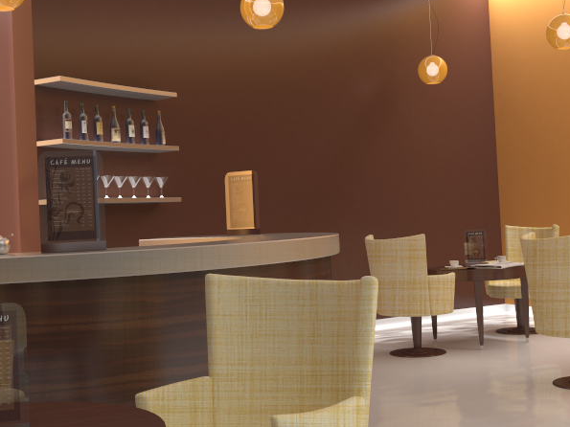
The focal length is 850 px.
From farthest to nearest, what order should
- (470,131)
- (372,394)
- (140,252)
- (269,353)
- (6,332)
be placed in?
(470,131) > (372,394) > (140,252) > (269,353) > (6,332)

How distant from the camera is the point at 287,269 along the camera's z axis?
3.87 meters

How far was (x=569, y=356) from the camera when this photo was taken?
6713mm

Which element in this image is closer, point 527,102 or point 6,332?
point 6,332

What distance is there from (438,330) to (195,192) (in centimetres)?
287

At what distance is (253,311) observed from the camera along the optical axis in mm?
2911

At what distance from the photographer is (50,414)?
2.40m

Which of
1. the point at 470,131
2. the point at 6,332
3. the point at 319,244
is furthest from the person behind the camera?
the point at 470,131

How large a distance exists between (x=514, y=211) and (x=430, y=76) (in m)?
2.02

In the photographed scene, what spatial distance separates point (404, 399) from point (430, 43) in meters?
5.01

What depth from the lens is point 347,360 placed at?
2.66 metres

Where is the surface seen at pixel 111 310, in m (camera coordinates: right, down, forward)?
(-0.68, 0.38, 3.33)

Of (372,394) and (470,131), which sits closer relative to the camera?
(372,394)

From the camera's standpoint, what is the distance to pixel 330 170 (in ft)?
28.1

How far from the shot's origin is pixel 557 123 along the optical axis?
8.89 metres

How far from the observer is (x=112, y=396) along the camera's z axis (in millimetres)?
3320

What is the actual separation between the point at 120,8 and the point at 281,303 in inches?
184

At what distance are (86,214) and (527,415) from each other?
2843 mm

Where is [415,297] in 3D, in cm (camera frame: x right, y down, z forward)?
(106, 68, 689)

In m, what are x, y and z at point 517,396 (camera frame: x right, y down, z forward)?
(1.47, 1.16, 5.38)

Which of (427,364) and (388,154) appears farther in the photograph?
(388,154)

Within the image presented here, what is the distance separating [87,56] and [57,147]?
807 millimetres

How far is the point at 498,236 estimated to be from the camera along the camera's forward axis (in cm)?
971
